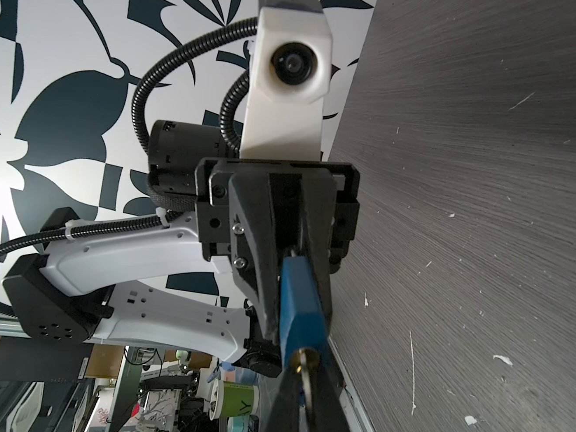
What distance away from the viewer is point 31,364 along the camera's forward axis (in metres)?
0.787

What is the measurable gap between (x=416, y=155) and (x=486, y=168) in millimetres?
112

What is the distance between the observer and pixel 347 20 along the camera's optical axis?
2.191 ft

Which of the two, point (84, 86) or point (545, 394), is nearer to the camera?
point (545, 394)

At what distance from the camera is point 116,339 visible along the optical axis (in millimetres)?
413

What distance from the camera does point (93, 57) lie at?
59.6 centimetres

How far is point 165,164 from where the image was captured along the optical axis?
0.230m

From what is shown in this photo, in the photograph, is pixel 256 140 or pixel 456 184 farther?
pixel 456 184

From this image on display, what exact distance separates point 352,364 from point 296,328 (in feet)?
1.257

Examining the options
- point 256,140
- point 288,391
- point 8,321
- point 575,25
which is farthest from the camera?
point 8,321

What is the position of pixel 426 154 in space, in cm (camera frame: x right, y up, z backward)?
(17.8, 7.3, -36.4)

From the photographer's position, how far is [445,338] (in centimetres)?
28.4

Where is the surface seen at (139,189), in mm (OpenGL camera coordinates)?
(-330, 57, -685)

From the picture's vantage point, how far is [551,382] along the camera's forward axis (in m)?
0.196

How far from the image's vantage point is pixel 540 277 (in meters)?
0.215

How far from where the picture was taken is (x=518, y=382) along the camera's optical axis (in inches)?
8.47

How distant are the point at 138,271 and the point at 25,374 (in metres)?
0.748

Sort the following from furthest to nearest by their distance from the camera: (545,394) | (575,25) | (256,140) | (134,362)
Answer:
(134,362), (575,25), (545,394), (256,140)

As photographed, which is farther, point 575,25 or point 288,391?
point 575,25

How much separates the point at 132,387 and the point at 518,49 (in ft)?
3.942

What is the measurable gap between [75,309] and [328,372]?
356 millimetres

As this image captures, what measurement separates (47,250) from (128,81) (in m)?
0.426

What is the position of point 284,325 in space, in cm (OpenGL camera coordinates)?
(-0.1, -3.4, -9.9)
